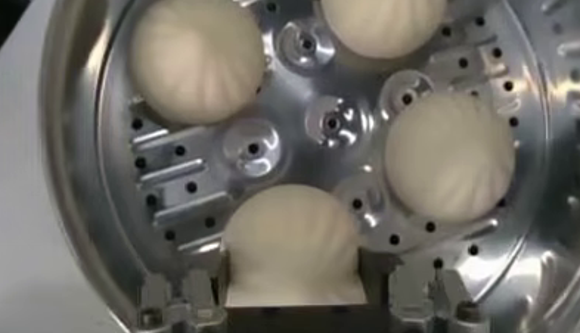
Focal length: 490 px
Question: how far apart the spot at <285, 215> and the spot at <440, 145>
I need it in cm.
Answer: 9.8

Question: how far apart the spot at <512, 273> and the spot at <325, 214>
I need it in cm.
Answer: 13.2

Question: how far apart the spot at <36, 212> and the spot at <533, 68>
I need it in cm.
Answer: 40.7

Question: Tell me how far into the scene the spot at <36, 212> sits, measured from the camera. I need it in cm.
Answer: 42.2

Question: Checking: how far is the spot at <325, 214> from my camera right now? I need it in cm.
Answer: 23.5

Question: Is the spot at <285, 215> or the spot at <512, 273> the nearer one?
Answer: spot at <285, 215>

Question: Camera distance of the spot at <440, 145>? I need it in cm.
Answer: 26.7

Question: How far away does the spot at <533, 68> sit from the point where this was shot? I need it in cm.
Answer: 30.6

